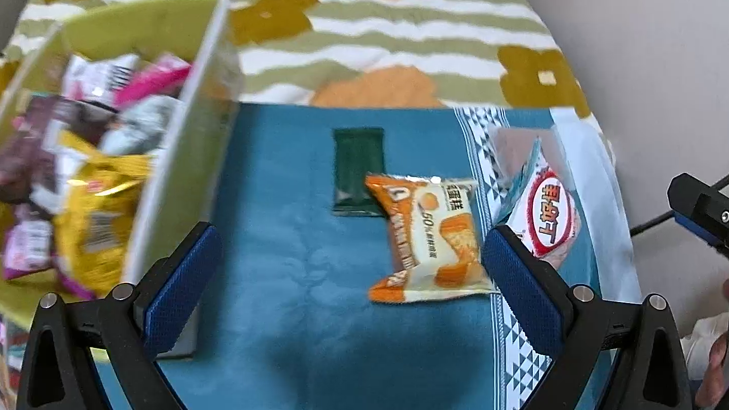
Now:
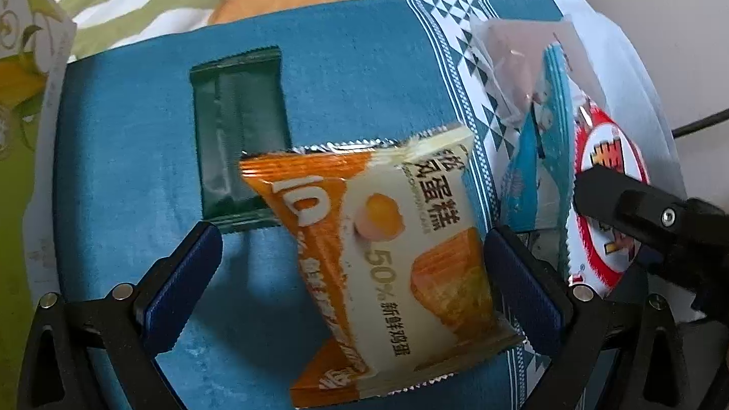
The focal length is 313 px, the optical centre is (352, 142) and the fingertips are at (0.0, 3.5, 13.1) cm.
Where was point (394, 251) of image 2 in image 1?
[434, 215]
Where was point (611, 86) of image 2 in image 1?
[581, 171]
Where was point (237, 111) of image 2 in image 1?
[360, 156]
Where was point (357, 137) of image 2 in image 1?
[420, 178]
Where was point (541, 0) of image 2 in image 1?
[541, 114]
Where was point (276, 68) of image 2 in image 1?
[381, 138]
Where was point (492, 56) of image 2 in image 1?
[497, 147]
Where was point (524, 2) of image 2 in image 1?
[529, 116]
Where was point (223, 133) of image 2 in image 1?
[353, 165]
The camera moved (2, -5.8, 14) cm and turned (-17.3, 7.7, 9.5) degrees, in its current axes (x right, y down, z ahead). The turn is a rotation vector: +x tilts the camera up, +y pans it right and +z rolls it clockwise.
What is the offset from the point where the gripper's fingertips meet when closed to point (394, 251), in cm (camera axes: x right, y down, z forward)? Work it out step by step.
Match in image 1: (434, 215)
Lens distortion: small
Corrected for the turn = (434, 215) rotated by (17.3, -7.7, -9.5) degrees = (392, 108)
Shift in y = 108 - 251 = -143 px
Pixels from centre = 108 - 142 = -34 px
Depth = (focal length * move down - pixels from centre * move ahead) / shift = (313 * (-5.8) - (-34) * 14) / (-143) = (-1815.4 - (-476)) / (-143) = -1339.4 / (-143) = 9.4 cm
Right of the camera = (x - centre x) * depth / focal length = (394 - 352) * 9.4 / 313 = 1.3 cm
Down from the camera = (y - centre y) * depth / focal length = (251 - 142) * 9.4 / 313 = 3.3 cm
Offset = (right, down, depth) - fingertips = (1.3, 3.3, 9.4) - (0.0, 3.5, 13.1) = (1.3, -0.2, -3.7) cm
If I closed now, would that point be between the fingertips? maybe
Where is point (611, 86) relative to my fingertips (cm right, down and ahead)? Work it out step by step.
Match in image 1: (581, 171)
Lens distortion: too large to triangulate
Estimated depth ~ 18.6 cm
Right of the camera ~ 21.1 cm
Down from the camera ~ -4.6 cm
Offset = (right, down, depth) - fingertips = (21.1, -4.6, 18.6) - (0.0, 3.5, 13.1) = (21.1, -8.1, 5.5) cm
If I closed now, would that point be between the fingertips? no
